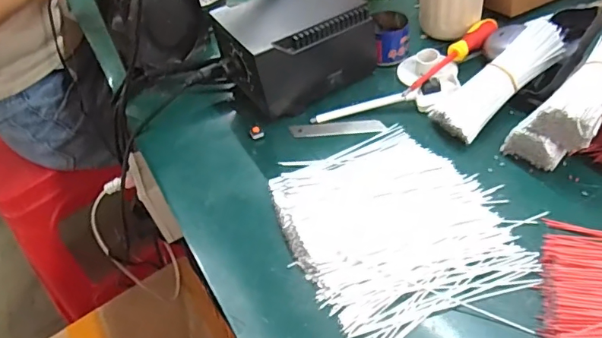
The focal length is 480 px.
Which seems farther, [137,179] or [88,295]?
[88,295]

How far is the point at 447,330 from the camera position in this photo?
1.074 feet

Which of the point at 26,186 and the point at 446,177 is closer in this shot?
the point at 446,177

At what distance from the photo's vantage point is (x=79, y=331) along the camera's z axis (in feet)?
2.385

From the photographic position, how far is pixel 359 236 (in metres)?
0.375

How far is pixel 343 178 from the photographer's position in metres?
0.430

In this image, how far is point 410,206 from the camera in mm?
386

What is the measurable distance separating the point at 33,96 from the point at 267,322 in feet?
2.234

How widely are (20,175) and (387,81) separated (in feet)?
2.450

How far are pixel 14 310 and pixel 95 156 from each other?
1.910 ft

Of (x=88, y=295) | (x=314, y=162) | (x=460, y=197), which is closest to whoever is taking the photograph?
(x=460, y=197)

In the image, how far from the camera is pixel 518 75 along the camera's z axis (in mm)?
445

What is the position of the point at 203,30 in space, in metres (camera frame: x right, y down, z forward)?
(-0.125, -0.178, 0.620)

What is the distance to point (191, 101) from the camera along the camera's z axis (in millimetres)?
526

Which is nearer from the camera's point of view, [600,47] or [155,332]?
[600,47]

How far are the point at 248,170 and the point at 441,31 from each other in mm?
280

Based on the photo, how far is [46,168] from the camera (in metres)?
0.923

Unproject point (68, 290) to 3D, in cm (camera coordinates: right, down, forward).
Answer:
(-49.4, 25.8, 106.0)

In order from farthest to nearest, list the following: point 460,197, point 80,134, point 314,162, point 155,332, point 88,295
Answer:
point 88,295, point 80,134, point 155,332, point 314,162, point 460,197

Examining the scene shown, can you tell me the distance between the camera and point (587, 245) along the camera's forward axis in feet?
1.137

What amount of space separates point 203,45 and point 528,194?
0.423 meters

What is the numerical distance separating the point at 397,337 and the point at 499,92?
9.85 inches

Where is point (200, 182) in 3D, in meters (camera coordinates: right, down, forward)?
(-0.094, 0.013, 0.456)
